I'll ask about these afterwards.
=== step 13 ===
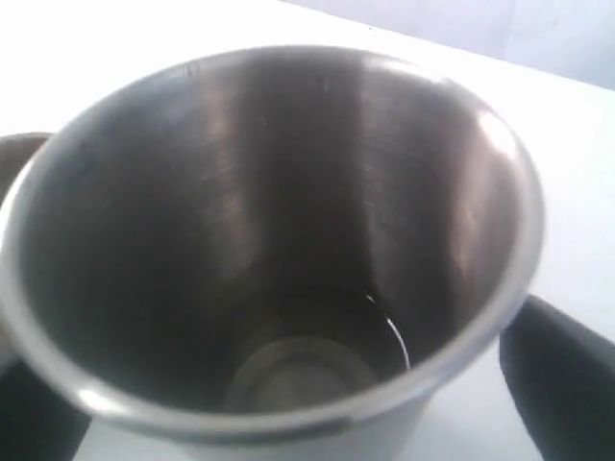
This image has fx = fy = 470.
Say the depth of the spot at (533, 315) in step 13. 106 mm
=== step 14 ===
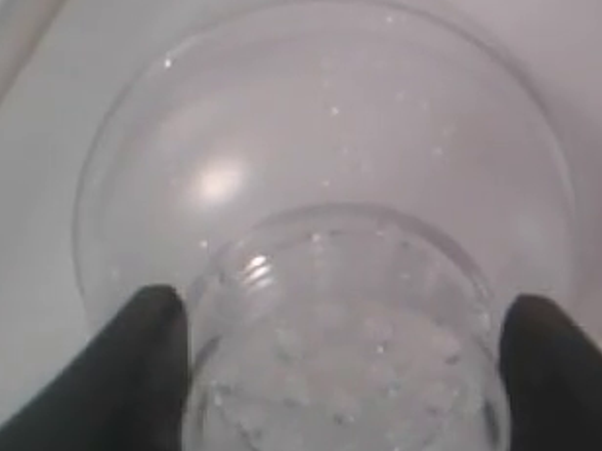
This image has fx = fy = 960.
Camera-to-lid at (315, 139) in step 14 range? 158 mm
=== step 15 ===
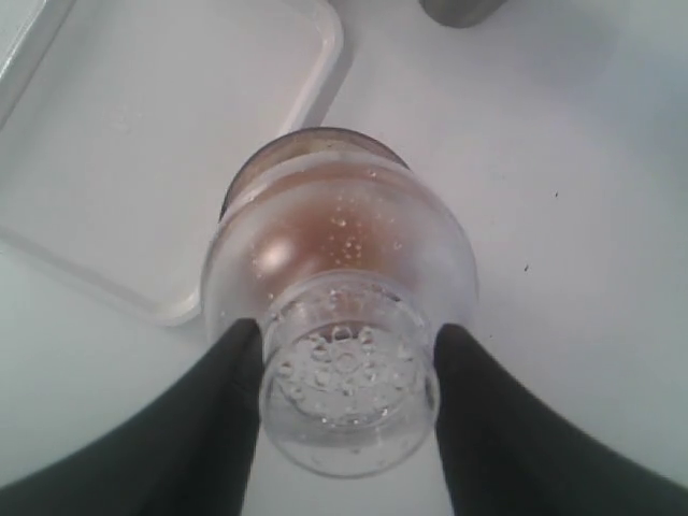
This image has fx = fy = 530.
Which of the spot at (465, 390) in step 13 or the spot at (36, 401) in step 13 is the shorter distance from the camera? the spot at (36, 401) in step 13
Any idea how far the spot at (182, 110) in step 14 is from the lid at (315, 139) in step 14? 25 mm
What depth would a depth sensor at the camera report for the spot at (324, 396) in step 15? 93 mm
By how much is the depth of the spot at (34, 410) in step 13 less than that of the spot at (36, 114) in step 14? 81 mm
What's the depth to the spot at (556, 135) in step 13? 258 mm
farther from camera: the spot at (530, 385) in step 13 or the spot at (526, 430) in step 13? the spot at (526, 430) in step 13
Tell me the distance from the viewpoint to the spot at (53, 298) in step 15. 344 mm
